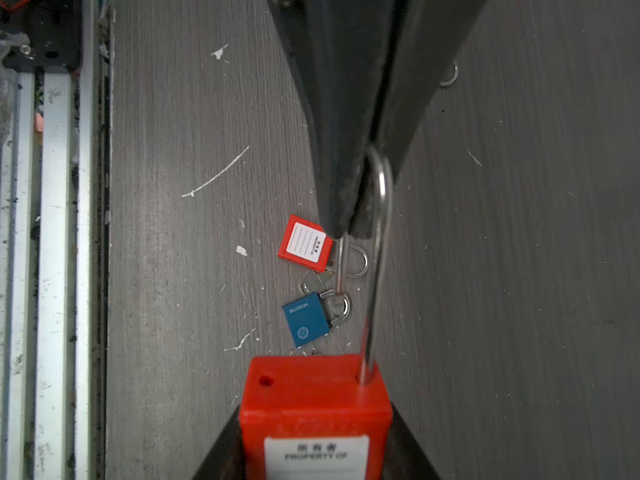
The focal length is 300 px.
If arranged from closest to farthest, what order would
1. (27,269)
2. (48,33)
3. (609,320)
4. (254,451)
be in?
1. (254,451)
2. (27,269)
3. (48,33)
4. (609,320)

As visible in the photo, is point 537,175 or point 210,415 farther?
point 537,175

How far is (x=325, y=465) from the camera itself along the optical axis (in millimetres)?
77

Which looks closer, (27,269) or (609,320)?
(27,269)

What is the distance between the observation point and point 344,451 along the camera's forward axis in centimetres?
7.6

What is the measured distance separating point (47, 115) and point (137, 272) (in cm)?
15.9

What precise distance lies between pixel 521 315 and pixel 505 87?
0.812ft

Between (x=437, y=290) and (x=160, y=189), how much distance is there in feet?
0.95

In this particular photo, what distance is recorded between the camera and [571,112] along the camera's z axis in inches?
14.54

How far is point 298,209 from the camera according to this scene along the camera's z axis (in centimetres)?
29.5

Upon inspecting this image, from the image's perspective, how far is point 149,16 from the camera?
29.9 centimetres

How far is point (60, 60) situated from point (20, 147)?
0.08 m

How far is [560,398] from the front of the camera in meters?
0.31

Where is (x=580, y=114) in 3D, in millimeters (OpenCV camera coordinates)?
(318, -142, 371)

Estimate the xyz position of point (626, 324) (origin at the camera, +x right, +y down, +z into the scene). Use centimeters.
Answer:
(34.8, 9.1, 34.0)

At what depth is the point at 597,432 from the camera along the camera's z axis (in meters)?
0.32

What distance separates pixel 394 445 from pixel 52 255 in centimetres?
31.1

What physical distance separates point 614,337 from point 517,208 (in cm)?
17.4

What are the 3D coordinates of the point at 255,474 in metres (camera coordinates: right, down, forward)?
(-0.017, 0.058, 0.076)

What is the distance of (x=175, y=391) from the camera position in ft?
0.83

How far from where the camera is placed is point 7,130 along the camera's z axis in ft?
0.84

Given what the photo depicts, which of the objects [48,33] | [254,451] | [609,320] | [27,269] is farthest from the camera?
[609,320]

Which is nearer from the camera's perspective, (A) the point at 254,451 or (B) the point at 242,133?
(A) the point at 254,451
